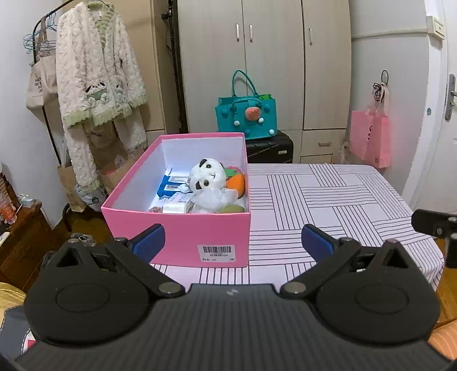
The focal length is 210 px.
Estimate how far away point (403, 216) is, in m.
0.355
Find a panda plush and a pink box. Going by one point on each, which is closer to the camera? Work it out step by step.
Panda plush: at (208, 174), depth ≈ 37.7 cm
Pink box: at (197, 233), depth ≈ 25.5 cm
Compare the depths: 25.5 < 37.7
Answer: pink box
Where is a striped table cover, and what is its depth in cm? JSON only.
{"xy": [345, 200], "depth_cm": 42.8}
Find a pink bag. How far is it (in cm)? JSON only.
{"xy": [370, 125], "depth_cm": 92.6}
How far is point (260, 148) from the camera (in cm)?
105.3
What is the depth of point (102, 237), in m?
1.172
